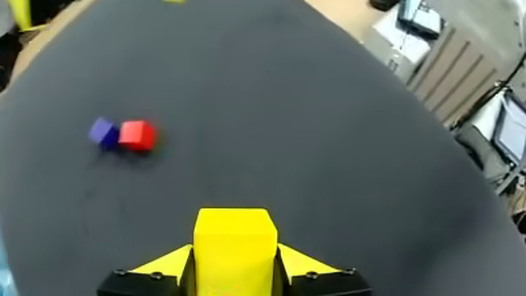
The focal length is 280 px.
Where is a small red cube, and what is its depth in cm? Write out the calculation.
Position in the image: (135, 133)
Endpoints: (119, 136), (154, 136)
Size in the image = 154 - 119 = 35 px
Actual size ≈ 4.5 cm
Distance from the camera = focal length · actual size / size in the image = 280 · 4.5 / 35 = 36.0 cm
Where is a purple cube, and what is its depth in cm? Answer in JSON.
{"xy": [104, 130], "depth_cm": 34.7}
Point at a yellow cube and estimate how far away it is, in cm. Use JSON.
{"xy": [236, 239], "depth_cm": 9.9}
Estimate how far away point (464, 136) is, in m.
0.670
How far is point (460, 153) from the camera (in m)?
0.264
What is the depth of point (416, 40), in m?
0.784
